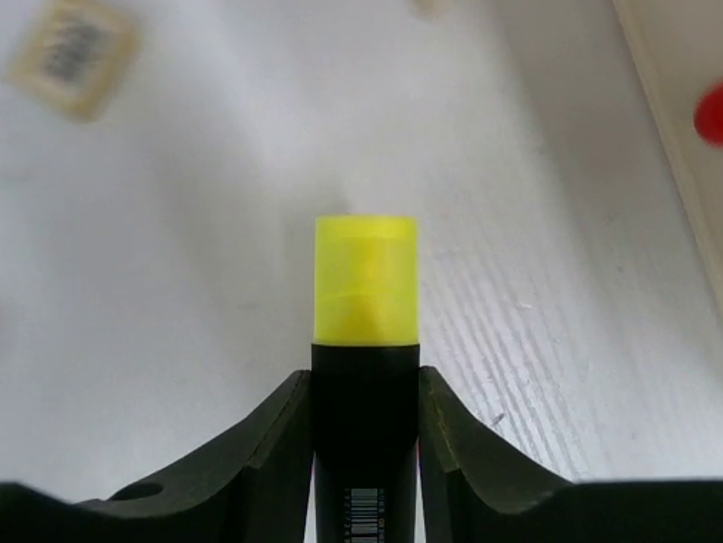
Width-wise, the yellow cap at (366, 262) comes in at 26 mm.
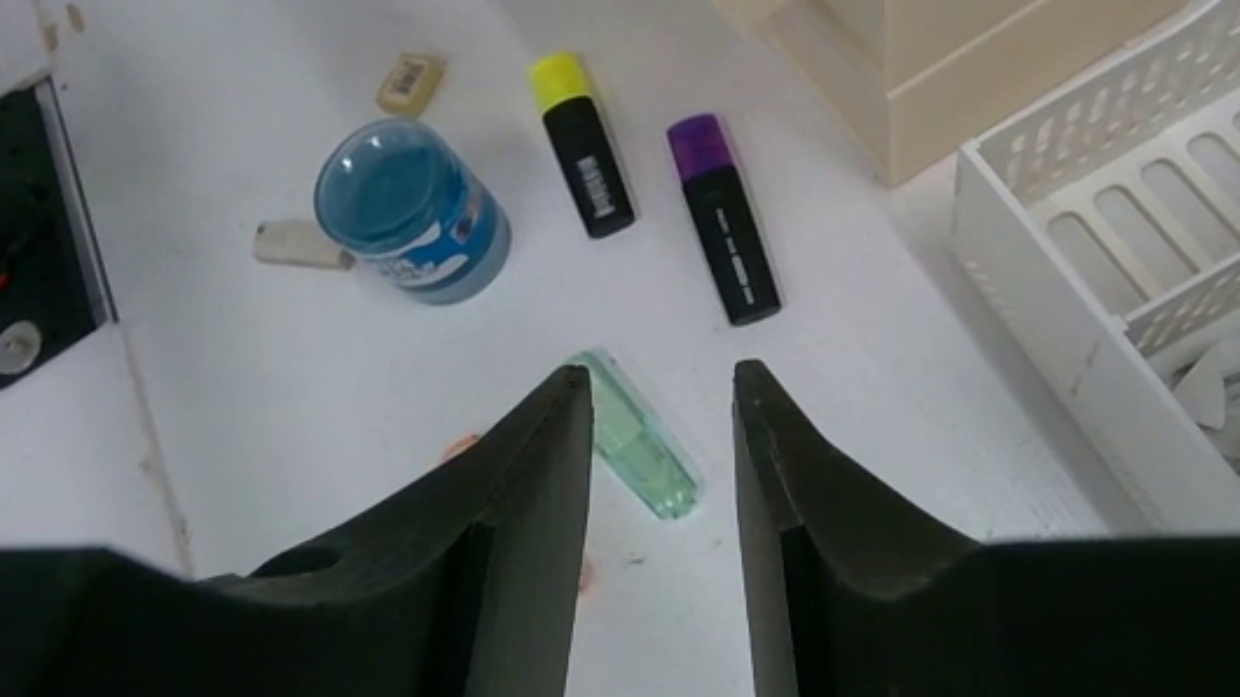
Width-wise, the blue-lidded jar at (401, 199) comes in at 59 mm.
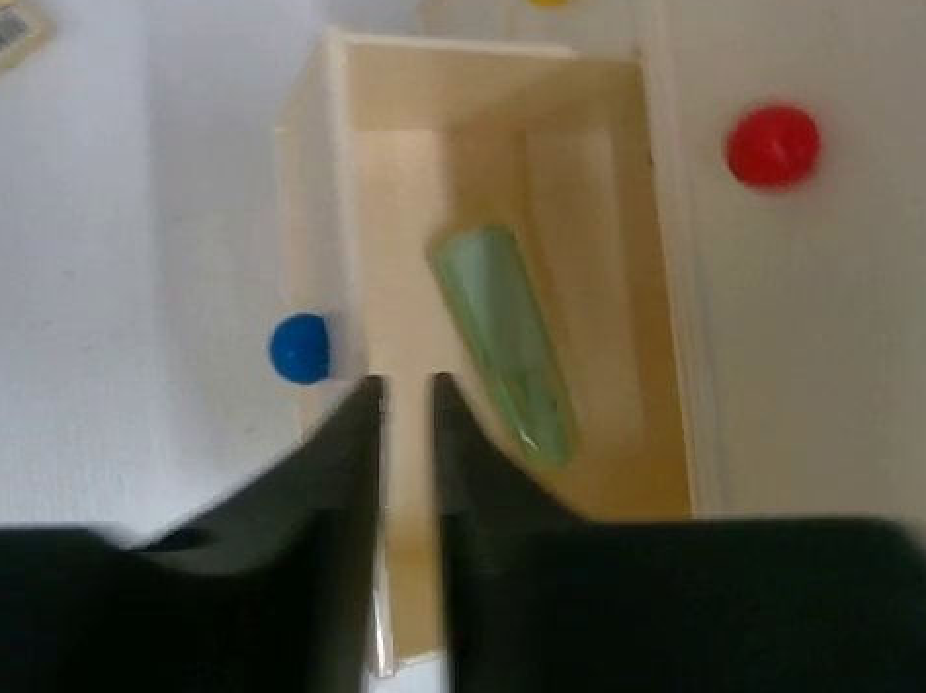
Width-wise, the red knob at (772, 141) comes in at 19 mm.
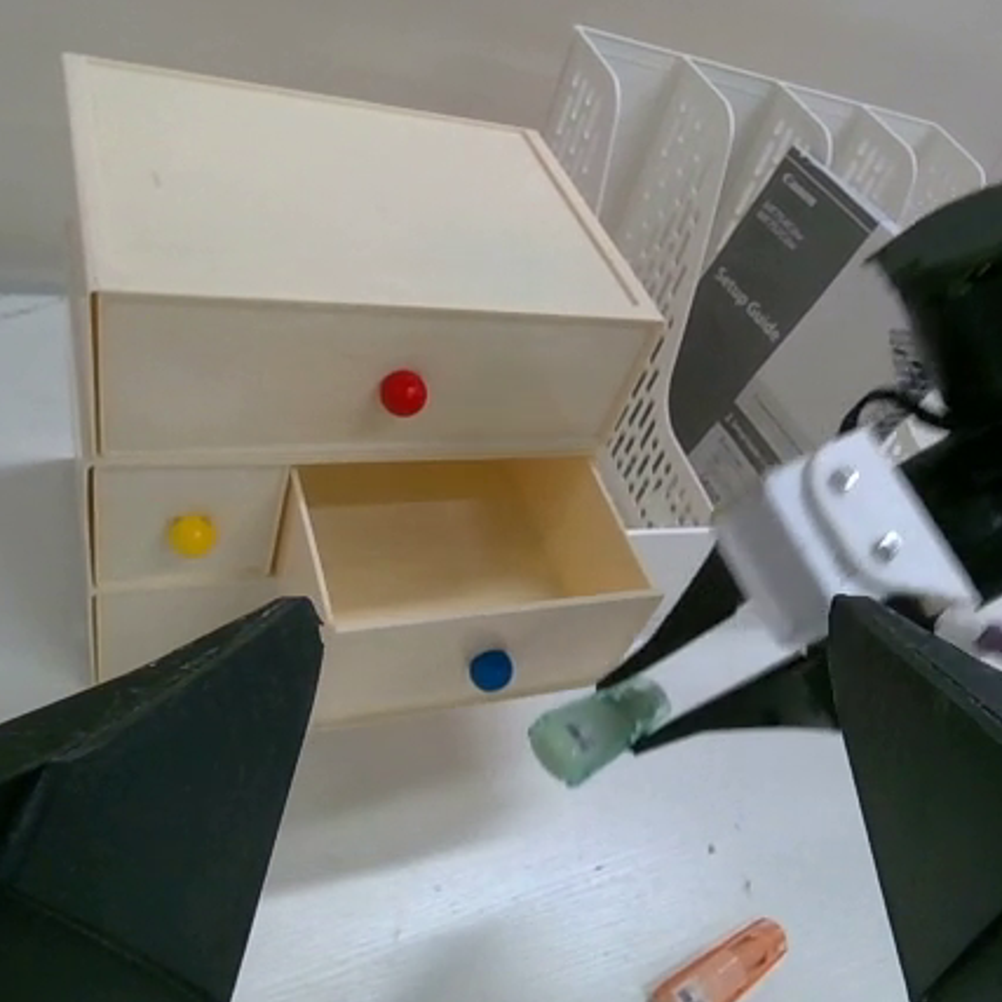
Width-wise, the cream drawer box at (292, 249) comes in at 227 mm.
